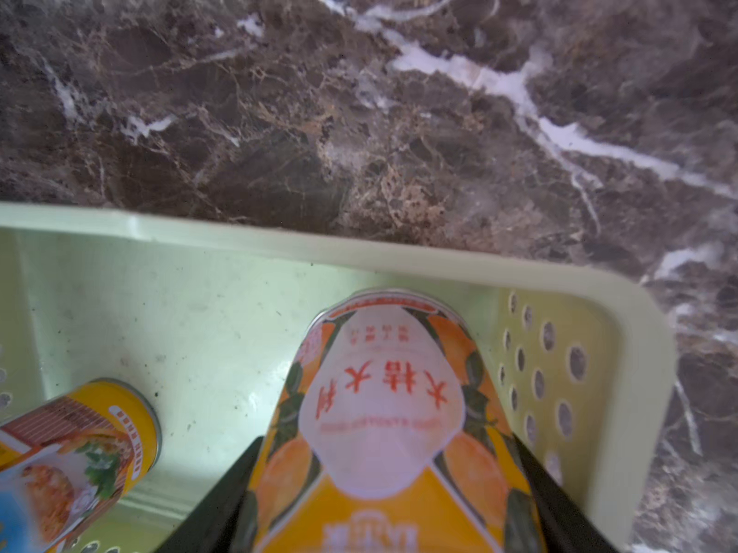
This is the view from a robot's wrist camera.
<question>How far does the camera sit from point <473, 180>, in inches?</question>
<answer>Point <473, 180> is at a depth of 5.3 in.</answer>
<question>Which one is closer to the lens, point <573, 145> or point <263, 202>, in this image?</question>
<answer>Of point <573, 145> and point <263, 202>, the lower depth value goes to point <573, 145>.</answer>
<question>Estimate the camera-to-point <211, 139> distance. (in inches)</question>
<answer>The range from the camera to point <211, 139> is 6.1 in.</answer>
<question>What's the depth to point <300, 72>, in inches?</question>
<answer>The camera is separated from point <300, 72> by 5.5 in.</answer>
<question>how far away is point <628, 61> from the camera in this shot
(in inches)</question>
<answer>From where the picture was taken, point <628, 61> is about 4.6 in away.</answer>
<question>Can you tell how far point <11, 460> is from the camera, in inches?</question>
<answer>In this image, the depth of point <11, 460> is roughly 5.1 in.</answer>
